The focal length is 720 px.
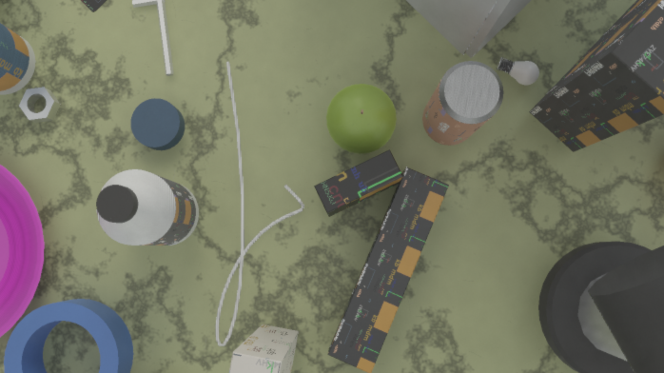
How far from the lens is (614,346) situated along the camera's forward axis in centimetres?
60.4

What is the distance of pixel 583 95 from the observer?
59.6 cm

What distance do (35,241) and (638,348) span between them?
0.548 metres

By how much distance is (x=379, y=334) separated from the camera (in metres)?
0.672

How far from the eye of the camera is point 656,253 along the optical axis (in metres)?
0.570

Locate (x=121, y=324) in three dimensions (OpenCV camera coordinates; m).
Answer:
(-0.208, 0.137, 0.704)

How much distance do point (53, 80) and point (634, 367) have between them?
0.602 m

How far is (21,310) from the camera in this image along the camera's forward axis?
0.696m

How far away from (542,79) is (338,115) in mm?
218

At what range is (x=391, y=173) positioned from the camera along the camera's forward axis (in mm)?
641

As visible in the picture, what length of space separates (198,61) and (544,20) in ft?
1.169

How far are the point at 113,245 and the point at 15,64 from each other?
205 mm

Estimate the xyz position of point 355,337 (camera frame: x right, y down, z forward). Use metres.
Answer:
(0.022, 0.140, 0.672)

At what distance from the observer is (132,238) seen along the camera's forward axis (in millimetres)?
596

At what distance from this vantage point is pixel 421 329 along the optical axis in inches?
27.98

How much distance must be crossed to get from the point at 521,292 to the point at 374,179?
0.198 meters

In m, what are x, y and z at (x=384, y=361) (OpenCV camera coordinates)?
(0.052, 0.171, 0.709)

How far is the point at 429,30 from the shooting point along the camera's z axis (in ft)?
2.414
